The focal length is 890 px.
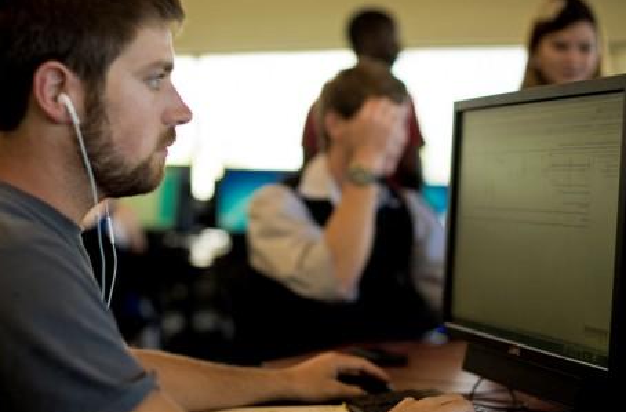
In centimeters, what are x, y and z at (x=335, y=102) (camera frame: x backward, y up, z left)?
(-240, 28, -6)

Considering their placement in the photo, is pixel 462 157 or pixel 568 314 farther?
pixel 462 157

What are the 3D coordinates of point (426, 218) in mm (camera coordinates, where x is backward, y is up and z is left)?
(-2320, -32, -295)

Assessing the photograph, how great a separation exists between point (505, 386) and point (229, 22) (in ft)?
20.5

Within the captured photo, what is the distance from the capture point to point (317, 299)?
2090mm

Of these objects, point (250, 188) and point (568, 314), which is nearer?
point (568, 314)

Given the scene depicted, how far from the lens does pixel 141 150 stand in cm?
100

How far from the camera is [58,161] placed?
3.12 ft

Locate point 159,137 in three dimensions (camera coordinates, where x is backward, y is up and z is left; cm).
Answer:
(-103, 8, 18)

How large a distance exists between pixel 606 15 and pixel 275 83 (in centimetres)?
277

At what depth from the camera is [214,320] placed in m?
6.29

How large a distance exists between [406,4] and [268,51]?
125 centimetres

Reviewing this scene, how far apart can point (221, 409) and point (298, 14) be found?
237 inches

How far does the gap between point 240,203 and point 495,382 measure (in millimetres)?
3987

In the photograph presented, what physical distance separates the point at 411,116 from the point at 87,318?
6.40ft

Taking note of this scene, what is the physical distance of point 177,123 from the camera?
1042 mm

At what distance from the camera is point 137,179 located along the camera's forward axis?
1022mm

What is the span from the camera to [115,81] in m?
0.96

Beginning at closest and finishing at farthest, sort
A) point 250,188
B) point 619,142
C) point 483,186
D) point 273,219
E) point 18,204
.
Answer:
point 18,204, point 619,142, point 483,186, point 273,219, point 250,188

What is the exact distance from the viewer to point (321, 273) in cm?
209

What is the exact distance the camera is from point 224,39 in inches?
289

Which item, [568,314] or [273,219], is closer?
[568,314]

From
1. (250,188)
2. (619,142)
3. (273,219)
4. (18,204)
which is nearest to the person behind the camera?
(18,204)
